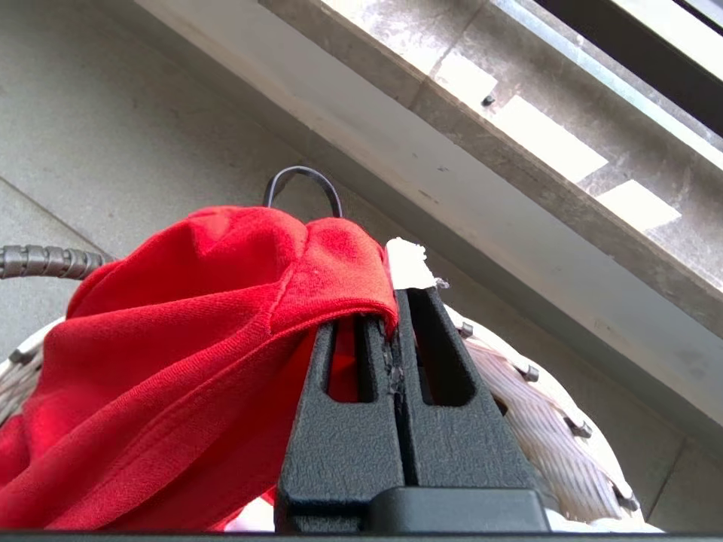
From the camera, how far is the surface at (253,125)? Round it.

61cm

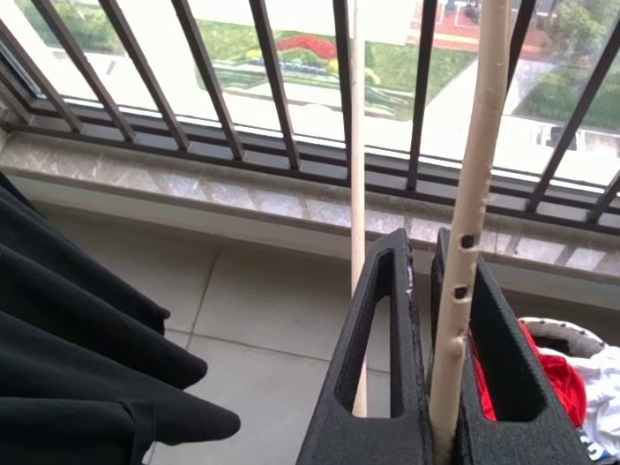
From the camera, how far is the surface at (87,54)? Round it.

116cm

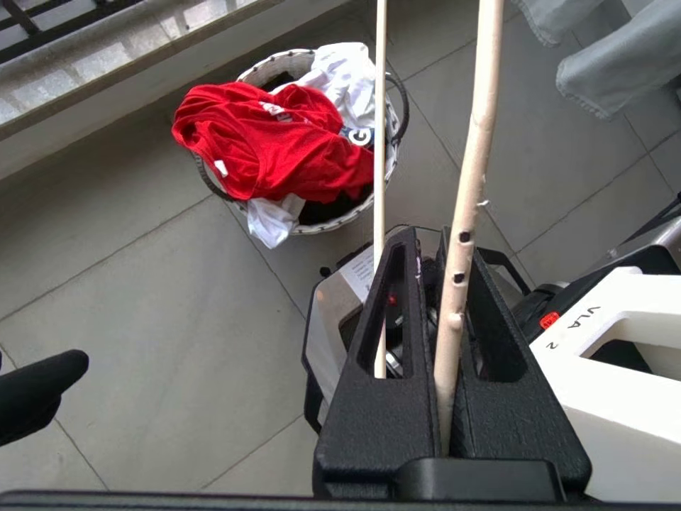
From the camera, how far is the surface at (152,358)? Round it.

118cm

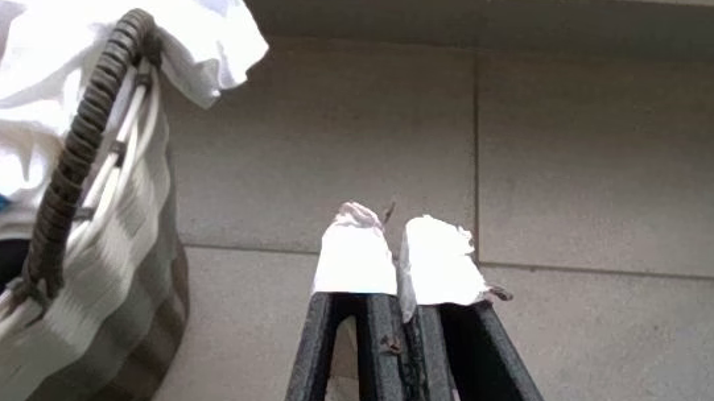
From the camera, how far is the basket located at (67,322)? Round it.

41cm

